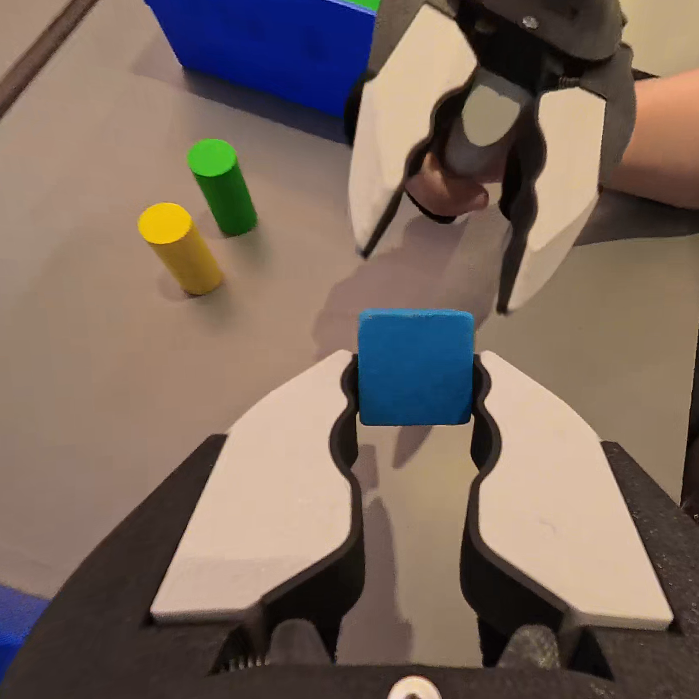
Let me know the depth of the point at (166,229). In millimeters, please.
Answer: 308
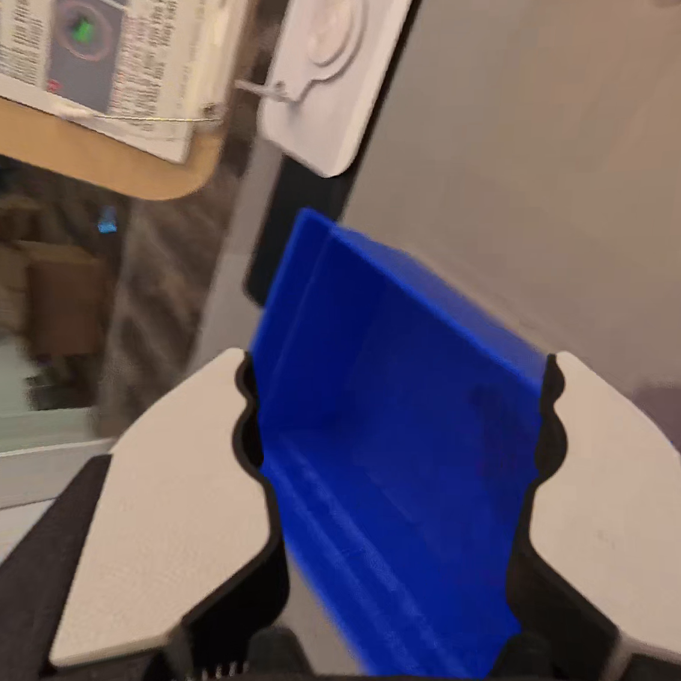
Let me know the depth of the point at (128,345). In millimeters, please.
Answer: 2962
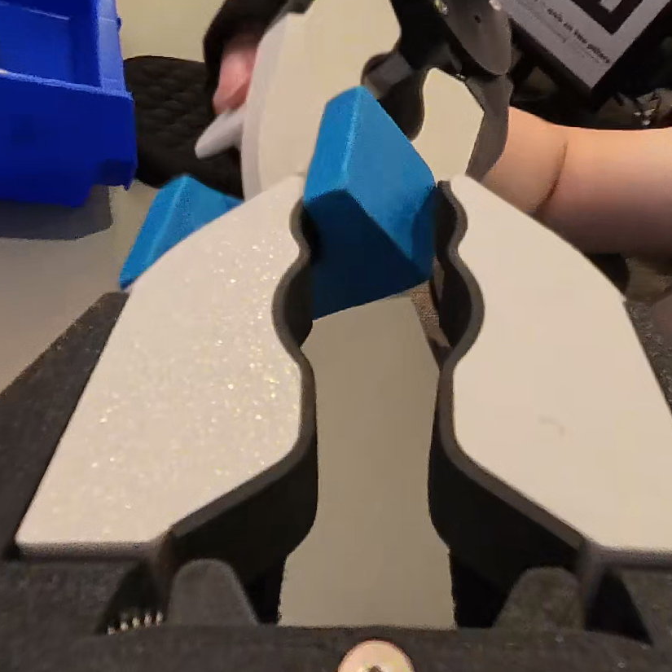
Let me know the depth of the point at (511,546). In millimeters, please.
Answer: 73
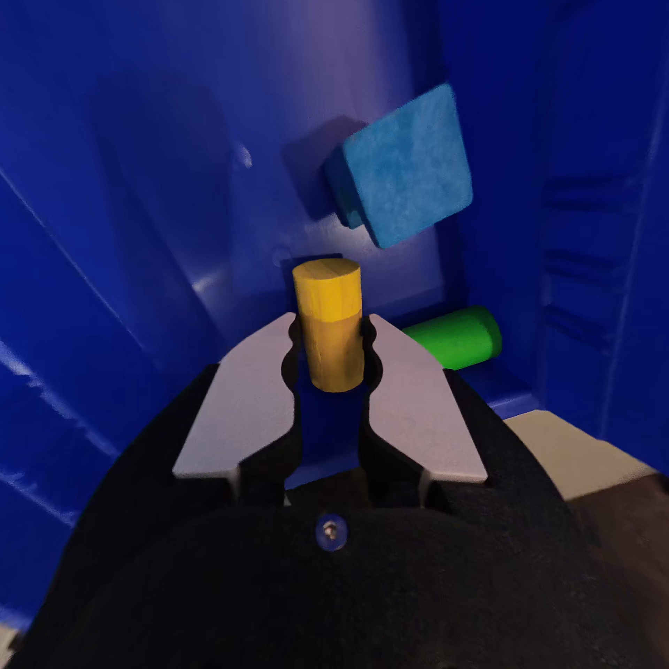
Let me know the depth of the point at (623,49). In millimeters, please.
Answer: 64
